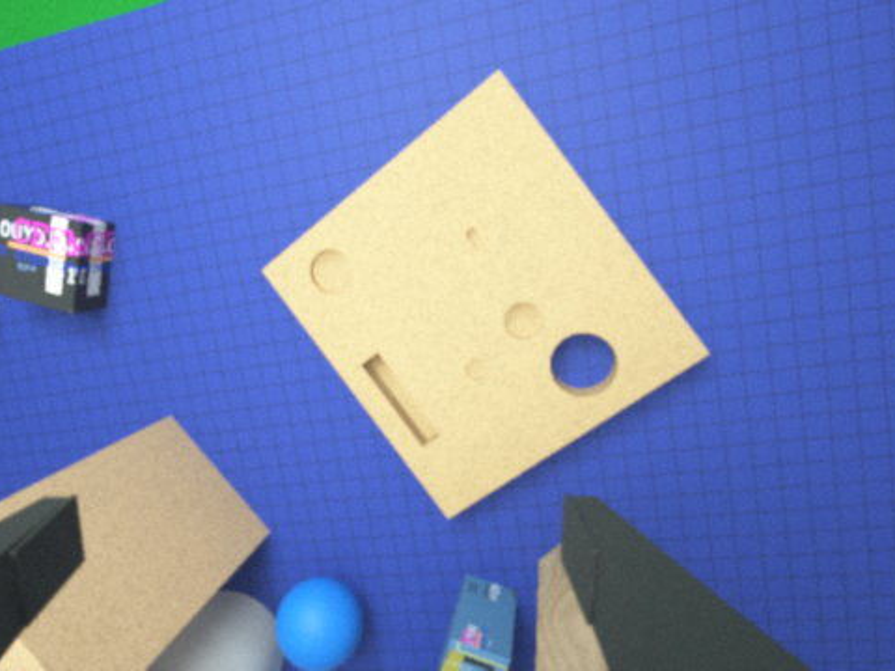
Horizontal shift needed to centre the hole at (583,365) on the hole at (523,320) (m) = 0.04
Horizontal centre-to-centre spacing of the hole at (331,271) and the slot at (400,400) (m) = 0.09
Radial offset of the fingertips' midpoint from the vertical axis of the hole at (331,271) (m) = 0.09
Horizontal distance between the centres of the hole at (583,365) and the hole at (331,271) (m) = 0.16
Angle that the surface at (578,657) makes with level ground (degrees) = 90
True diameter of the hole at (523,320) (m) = 0.02
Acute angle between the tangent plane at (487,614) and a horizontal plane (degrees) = 90
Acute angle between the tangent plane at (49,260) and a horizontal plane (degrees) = 0
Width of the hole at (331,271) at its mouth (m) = 0.03
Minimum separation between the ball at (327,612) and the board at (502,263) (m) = 0.08
